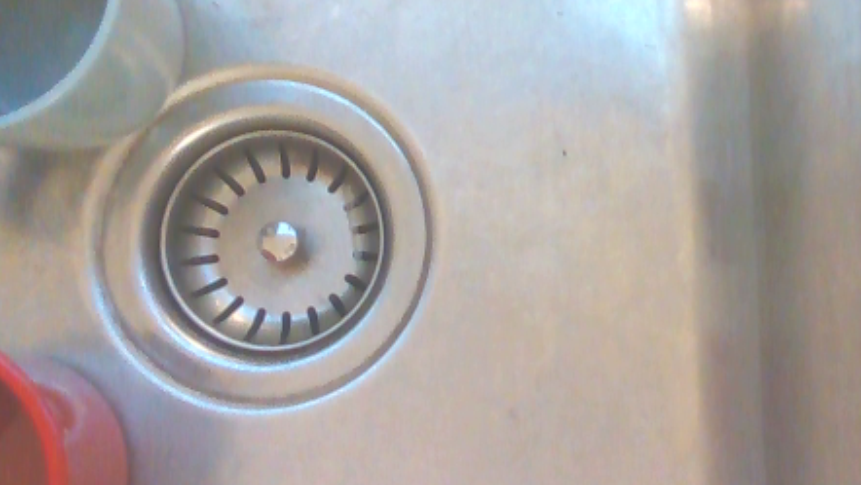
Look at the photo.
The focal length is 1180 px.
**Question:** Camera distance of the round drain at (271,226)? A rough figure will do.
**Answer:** 0.41 m

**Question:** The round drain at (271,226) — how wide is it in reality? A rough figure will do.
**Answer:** 0.08 m

